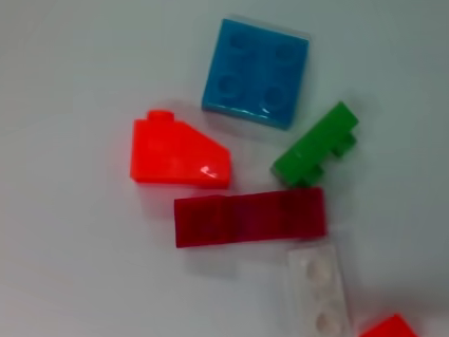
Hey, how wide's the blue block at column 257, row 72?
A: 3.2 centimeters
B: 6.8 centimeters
A
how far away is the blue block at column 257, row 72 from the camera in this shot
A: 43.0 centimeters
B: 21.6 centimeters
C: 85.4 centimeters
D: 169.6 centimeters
B
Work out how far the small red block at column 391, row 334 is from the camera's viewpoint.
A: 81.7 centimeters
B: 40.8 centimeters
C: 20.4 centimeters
C
